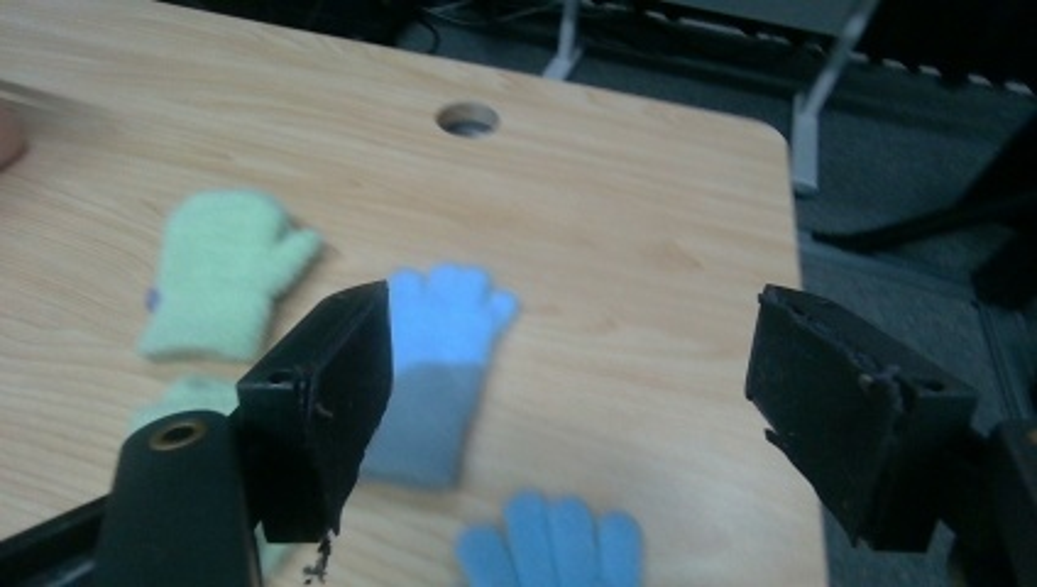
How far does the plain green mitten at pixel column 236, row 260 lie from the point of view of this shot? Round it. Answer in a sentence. The plain green mitten at pixel column 236, row 260 is at a depth of 28 cm.
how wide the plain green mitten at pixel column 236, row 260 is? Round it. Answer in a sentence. The span of the plain green mitten at pixel column 236, row 260 from edge to edge is 7 cm.
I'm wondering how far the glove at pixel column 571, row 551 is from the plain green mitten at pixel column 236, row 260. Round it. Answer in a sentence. A straight line from the plain green mitten at pixel column 236, row 260 to the glove at pixel column 571, row 551 would be 22 cm long.
